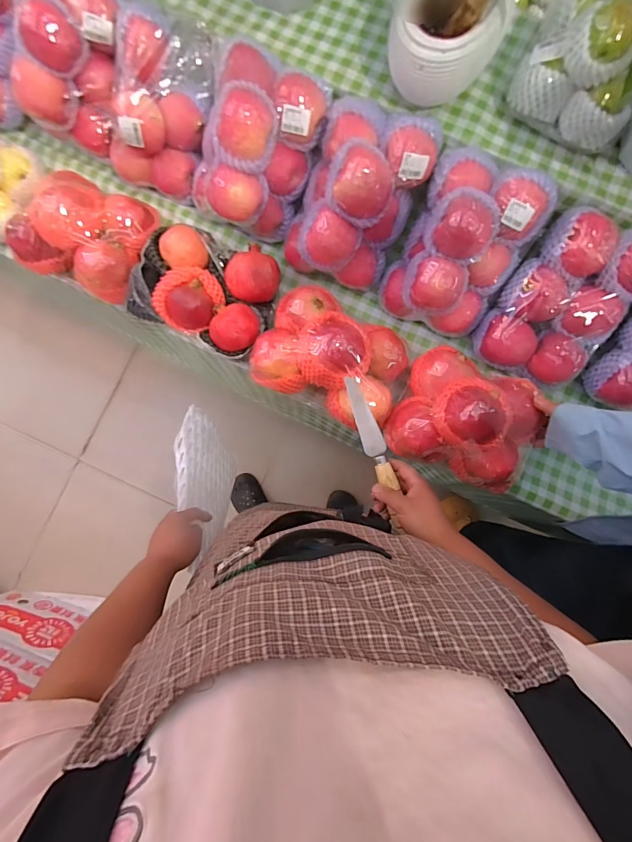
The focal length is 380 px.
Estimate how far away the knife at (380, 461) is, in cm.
52.0
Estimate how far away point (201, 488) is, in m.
0.681
